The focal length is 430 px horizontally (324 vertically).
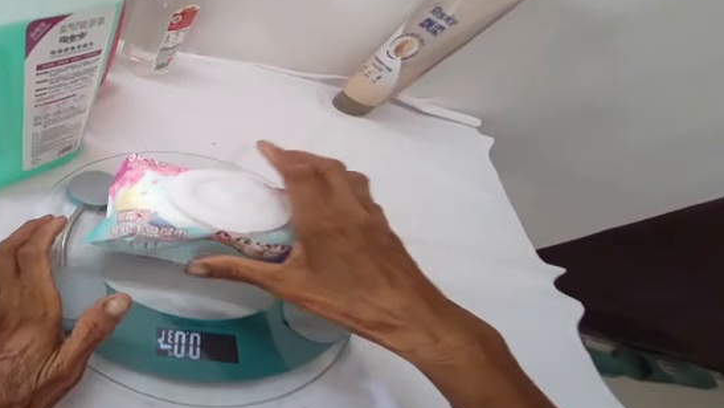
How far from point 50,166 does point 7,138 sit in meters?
0.08

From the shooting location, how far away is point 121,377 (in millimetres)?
278

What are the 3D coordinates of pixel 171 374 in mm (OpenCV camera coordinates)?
(-116, 162, 301)

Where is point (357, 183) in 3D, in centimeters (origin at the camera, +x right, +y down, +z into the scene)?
(0.0, -1.7, 33.7)

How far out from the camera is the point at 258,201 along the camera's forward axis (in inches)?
12.16

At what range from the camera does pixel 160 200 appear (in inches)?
10.82

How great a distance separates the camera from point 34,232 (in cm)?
23.3

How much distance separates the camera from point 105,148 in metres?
0.40

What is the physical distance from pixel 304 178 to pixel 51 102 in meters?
0.19

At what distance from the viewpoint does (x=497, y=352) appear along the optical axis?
29.2 cm

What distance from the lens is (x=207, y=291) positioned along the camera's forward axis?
0.37 meters

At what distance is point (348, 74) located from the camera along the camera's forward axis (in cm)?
65.6

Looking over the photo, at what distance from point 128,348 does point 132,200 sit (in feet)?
0.46

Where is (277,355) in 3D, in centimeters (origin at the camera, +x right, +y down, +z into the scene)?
(-5.5, 14.9, 35.4)

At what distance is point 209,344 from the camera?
324 millimetres
